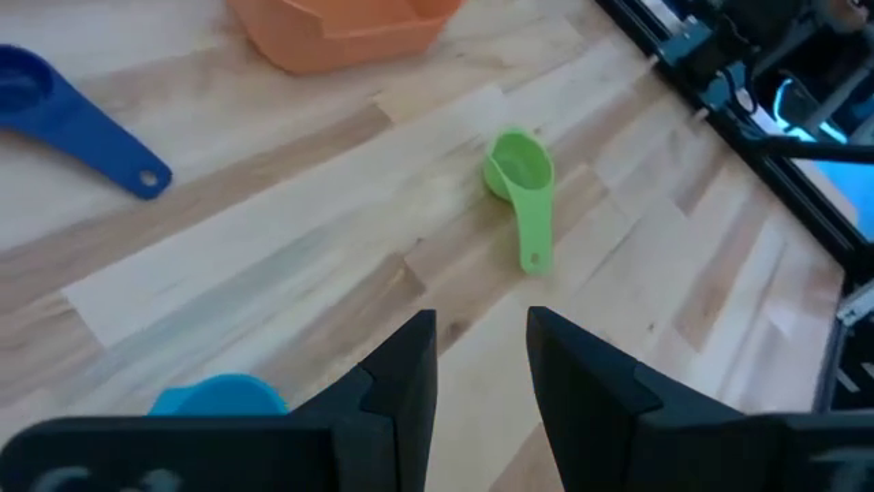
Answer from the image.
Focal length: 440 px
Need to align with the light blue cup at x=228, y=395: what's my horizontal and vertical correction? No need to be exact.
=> left 12 centimetres and down 10 centimetres
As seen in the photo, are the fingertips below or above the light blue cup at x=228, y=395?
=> above
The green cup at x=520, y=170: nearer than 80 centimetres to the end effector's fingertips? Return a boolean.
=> true
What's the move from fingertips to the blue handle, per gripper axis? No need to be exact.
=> left 24 centimetres, up 4 centimetres and forward 17 centimetres
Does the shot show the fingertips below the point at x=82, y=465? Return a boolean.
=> false
